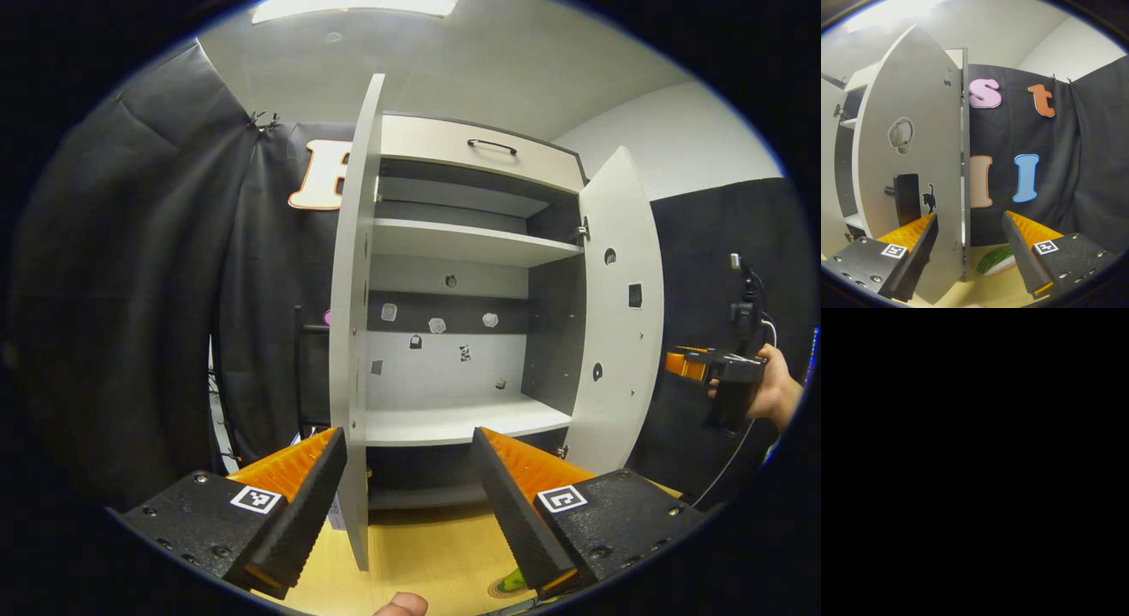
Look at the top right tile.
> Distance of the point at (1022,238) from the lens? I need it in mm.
About 85 mm.
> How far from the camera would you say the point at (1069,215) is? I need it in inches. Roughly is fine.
About 31 in.
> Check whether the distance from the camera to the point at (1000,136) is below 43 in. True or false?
True.
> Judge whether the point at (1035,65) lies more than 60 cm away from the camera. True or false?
True.
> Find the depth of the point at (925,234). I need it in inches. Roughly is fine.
About 4 in.
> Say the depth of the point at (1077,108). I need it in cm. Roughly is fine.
About 77 cm.
